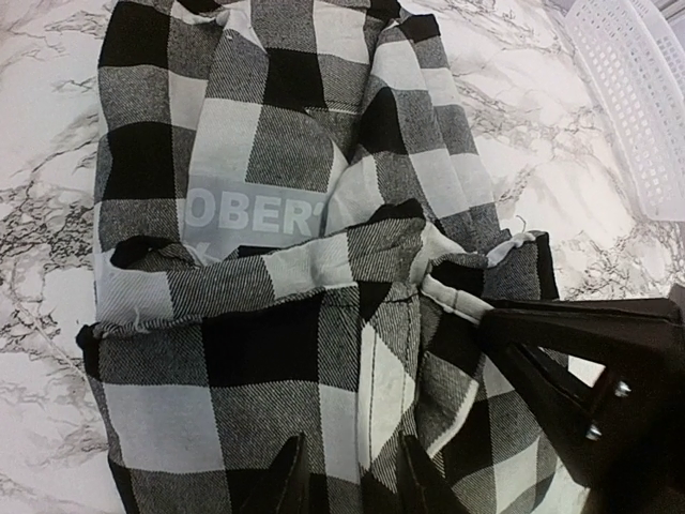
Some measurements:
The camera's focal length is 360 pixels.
distance from fingertips to the basket @ (632,53) (millimetres): 438
the white lettering @ (233,218) left-right relation to gripper: left
the cloth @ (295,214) lateral offset from jaws (millimetres; positive means left): 25
Vertical direction from the gripper's centerline to the cloth in wrist view: up
